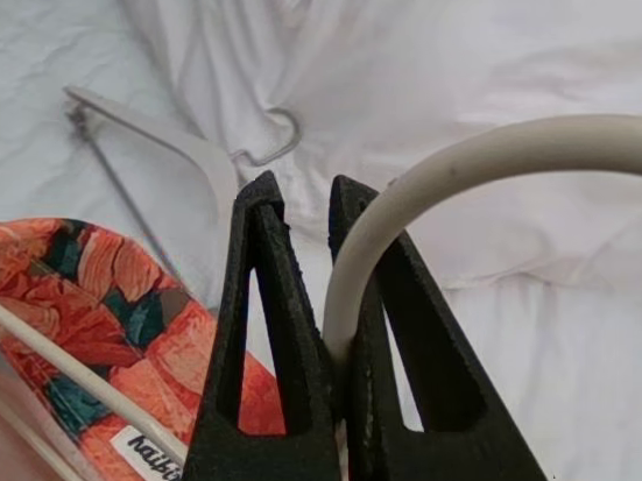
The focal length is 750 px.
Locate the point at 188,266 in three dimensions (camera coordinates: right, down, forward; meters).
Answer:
(-0.162, 0.031, 0.902)

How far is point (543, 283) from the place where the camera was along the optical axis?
103.6cm

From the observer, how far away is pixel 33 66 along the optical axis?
3.344 feet

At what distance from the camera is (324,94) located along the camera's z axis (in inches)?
36.06

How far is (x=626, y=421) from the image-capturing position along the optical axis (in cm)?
93.8

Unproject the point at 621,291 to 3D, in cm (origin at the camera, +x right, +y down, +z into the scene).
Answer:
(40.8, 7.0, 106.4)

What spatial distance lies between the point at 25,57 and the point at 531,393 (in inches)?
31.81

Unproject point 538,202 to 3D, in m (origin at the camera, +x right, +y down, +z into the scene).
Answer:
(0.256, -0.046, 0.914)

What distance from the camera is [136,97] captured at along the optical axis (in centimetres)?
103.8

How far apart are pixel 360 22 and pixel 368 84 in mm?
71

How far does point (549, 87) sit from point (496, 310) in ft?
0.94

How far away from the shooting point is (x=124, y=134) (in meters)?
0.99

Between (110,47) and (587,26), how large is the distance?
0.65 metres

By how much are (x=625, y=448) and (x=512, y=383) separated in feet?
0.48

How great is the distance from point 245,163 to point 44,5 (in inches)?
16.98

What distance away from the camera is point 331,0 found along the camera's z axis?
0.88 metres

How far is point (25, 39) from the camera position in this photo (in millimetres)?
1046

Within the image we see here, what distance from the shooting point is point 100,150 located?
0.97 meters
